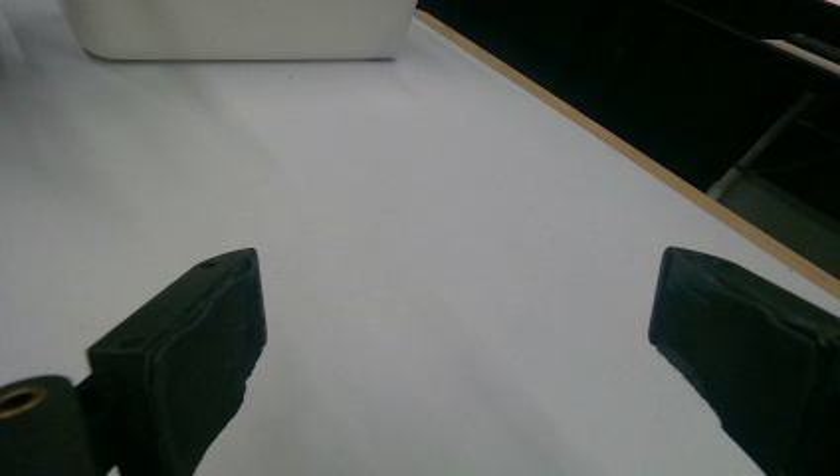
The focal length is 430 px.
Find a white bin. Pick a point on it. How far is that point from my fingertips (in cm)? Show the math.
Where the fingertips would meet: pixel (453, 263), depth ≈ 11.2 cm
White bin: pixel (123, 28), depth ≈ 27.1 cm
Forward = object depth − fingertip depth = 27.1 − 11.2 = 15.9 cm
Right of the fingertips ≈ -19.6 cm
Down from the fingertips ≈ -13.9 cm
Straight-line distance = √(forward² + right² + down²) = √(15.9² + (-19.6)² + (-13.9)²) = 28.8 cm
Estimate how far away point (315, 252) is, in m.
0.21
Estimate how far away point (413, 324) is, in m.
0.20
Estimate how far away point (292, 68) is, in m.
0.35
